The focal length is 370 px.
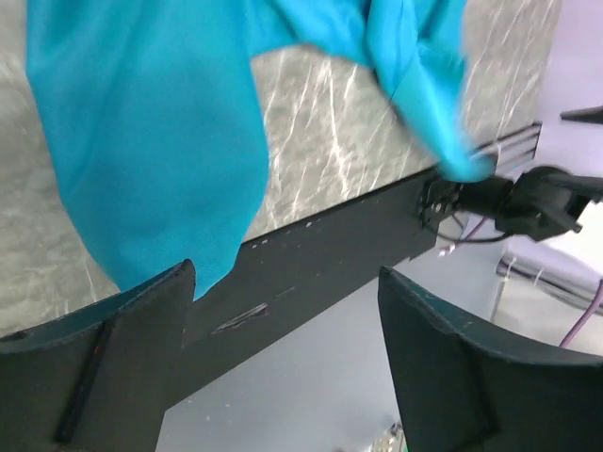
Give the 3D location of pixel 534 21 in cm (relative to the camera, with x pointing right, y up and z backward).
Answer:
(34.3, 30.3, -53.3)

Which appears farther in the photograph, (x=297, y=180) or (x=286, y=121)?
(x=297, y=180)

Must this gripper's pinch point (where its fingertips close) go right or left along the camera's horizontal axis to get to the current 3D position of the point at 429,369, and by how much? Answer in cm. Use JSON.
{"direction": "right", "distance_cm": 3.8}

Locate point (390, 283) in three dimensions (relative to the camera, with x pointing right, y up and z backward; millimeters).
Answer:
(32, -20, -131)

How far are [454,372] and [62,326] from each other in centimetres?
8.7

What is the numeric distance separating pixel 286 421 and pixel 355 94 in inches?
15.27

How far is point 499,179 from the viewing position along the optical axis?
488mm

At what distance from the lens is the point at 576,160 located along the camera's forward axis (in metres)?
0.674

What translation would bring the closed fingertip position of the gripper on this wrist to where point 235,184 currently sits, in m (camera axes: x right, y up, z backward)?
(-0.032, 0.043, -0.064)

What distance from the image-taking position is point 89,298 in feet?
0.807

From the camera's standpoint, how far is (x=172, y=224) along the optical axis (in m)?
0.205

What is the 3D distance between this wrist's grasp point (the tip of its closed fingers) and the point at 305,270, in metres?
0.229

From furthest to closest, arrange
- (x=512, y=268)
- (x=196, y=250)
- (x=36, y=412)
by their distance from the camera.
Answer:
(x=512, y=268), (x=196, y=250), (x=36, y=412)

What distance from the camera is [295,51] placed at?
285 mm

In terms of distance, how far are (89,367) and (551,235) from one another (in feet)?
1.640

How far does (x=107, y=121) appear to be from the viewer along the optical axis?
0.615 feet

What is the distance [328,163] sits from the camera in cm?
35.1

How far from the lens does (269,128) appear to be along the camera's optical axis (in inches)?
11.58

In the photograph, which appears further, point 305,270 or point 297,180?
point 305,270

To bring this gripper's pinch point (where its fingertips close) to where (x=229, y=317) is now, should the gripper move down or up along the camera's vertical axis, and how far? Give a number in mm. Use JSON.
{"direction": "down", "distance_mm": 62}

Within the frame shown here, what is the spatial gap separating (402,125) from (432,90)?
64mm

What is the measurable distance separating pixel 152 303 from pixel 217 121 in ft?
0.389

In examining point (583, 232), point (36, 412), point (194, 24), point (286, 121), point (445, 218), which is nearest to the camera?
point (36, 412)

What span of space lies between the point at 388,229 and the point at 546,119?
47.0cm

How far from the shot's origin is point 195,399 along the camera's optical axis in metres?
0.338

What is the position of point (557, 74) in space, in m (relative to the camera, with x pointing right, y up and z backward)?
(0.456, 0.273, -0.647)

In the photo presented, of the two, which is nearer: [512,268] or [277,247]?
[277,247]
